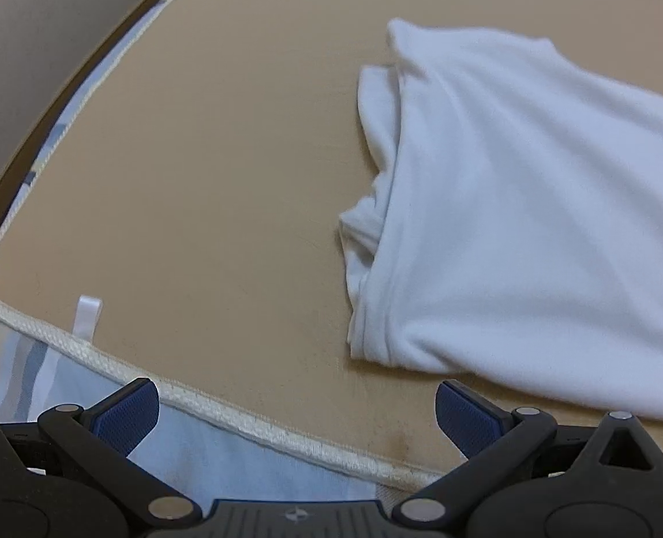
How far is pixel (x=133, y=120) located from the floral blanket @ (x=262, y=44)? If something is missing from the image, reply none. none
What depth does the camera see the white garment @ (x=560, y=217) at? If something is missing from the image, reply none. Close to 23.3cm.
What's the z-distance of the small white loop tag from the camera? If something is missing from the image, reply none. 26.3cm.
